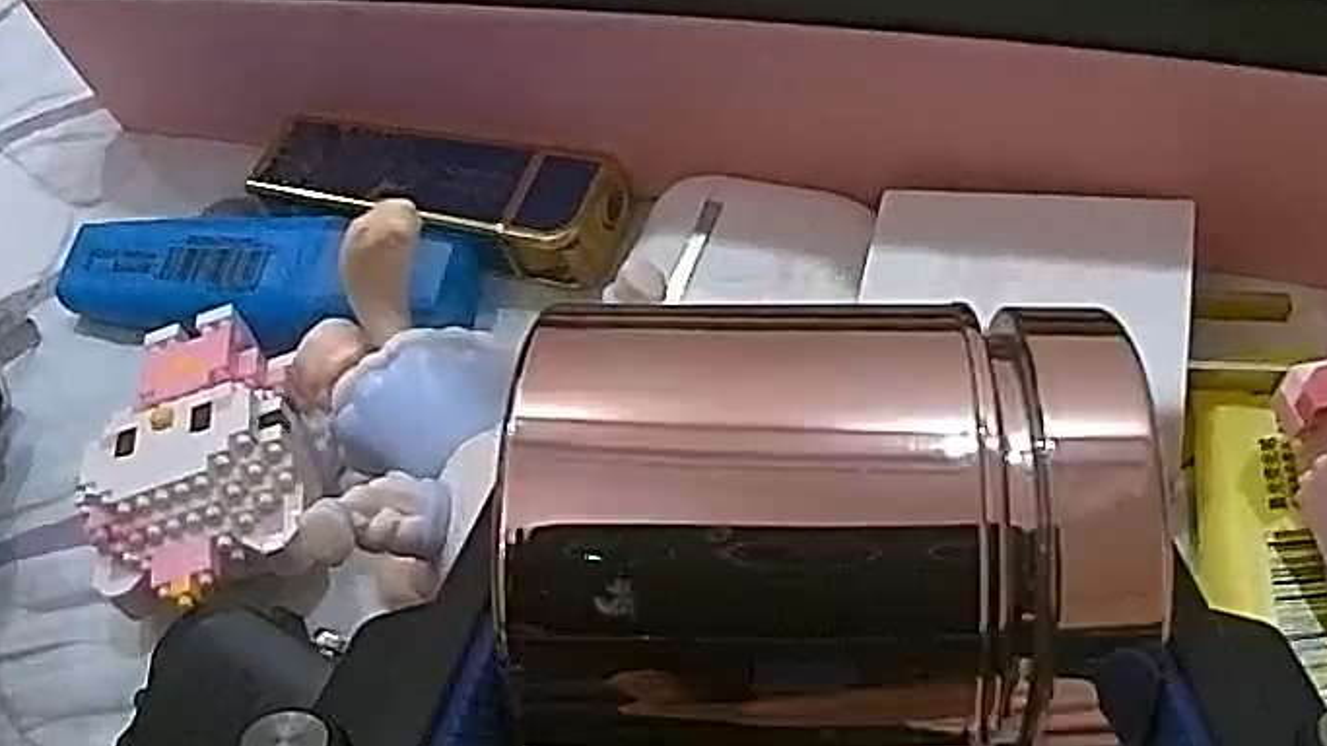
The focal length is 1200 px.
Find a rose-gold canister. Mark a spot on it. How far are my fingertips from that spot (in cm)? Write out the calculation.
Where the fingertips would meet: pixel (822, 543), depth ≈ 12.9 cm
Rose-gold canister: pixel (797, 550), depth ≈ 8.7 cm
Forward = object depth - fingertip depth = 8.7 - 12.9 = -4.2 cm
Right of the fingertips ≈ -0.2 cm
Down from the fingertips ≈ -1.1 cm
Total distance = √(forward² + right² + down²) = √((-4.2)² + (-0.2)² + (-1.1)²) = 4.3 cm
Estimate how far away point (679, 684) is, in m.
0.087
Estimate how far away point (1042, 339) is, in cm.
9.9
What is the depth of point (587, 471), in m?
0.090
